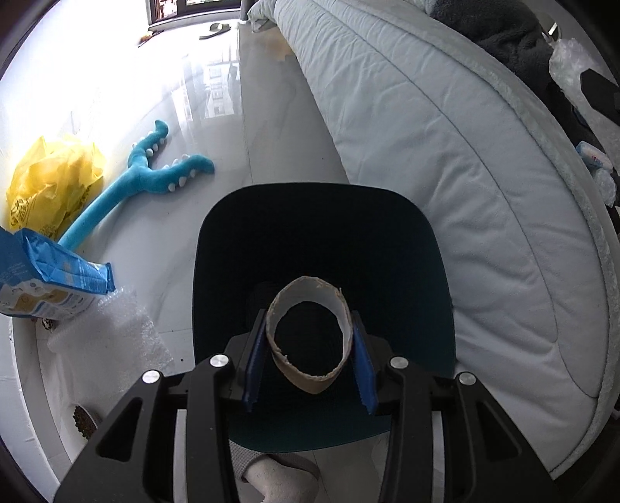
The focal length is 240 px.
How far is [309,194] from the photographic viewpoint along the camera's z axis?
8.15 inches

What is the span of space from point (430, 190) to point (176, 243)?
1.524 feet

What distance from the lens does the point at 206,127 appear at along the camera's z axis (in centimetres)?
56.8

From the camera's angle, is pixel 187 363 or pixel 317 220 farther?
pixel 187 363

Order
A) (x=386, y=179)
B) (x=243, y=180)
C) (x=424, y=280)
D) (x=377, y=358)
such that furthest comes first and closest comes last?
(x=243, y=180), (x=386, y=179), (x=424, y=280), (x=377, y=358)

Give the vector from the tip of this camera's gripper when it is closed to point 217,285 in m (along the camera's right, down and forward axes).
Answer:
(-0.073, -0.012, 0.052)

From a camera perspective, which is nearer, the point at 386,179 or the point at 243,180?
the point at 386,179

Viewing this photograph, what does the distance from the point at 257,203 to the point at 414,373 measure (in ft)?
0.569

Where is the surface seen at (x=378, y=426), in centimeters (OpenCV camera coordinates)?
(5.7, 13.8, 15.1)

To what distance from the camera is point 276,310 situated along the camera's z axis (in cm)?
12.1

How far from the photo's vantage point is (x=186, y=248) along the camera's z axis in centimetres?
44.8

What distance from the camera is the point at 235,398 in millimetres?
62

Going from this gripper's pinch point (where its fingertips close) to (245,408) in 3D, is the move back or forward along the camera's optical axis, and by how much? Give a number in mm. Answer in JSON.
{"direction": "back", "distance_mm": 68}

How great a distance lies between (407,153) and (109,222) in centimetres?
62.2

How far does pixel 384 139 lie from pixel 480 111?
0.125 metres

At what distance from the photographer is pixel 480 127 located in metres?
0.138

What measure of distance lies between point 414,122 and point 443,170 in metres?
0.059

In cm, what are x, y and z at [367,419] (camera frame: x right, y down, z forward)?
(5.0, 13.7, 16.2)

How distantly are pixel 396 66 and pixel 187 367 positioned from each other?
571 millimetres

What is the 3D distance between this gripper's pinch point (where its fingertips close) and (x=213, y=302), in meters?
0.086

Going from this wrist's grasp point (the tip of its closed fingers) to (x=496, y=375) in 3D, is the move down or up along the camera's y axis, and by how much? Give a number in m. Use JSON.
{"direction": "down", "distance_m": 0.063}

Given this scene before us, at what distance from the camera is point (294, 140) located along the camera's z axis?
596 mm

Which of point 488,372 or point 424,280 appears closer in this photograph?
point 488,372

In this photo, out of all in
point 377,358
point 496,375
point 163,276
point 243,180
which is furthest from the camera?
point 243,180

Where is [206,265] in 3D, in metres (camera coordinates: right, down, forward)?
(-0.078, 0.007, 0.171)

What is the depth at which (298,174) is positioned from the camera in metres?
0.559

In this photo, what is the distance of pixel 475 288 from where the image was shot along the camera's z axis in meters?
0.165
